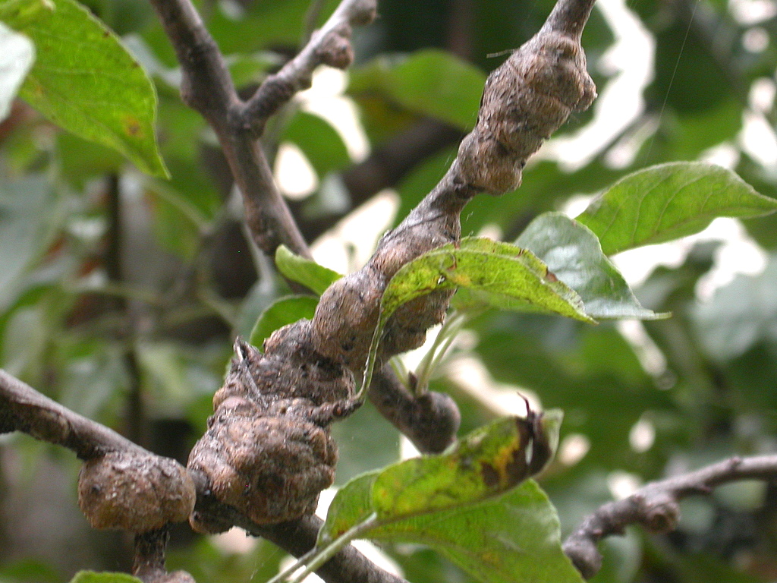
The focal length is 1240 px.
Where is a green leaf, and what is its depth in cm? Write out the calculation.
Pixel: (477, 284)
Opposite edges: (384, 293), (568, 286)
Span in the image = sqrt((568 - 384)**2 + (293 - 286)**2) = 184 px
Physical span ~ 5.0 cm
Distance from the camera = focal length * physical span / span in the image = 1240 * 5.0 / 184 = 33.7 cm
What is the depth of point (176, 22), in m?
0.429
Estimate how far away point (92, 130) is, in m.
0.443
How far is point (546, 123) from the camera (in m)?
0.350
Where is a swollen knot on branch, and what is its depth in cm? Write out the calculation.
Pixel: (273, 429)
Opposite edges: (221, 530), (309, 322)
Span in the image = sqrt((309 - 221)**2 + (530 - 322)**2) = 226 px
Physical span ~ 6.6 cm
Distance from the camera = focal length * physical span / span in the image = 1240 * 6.6 / 226 = 36.2 cm
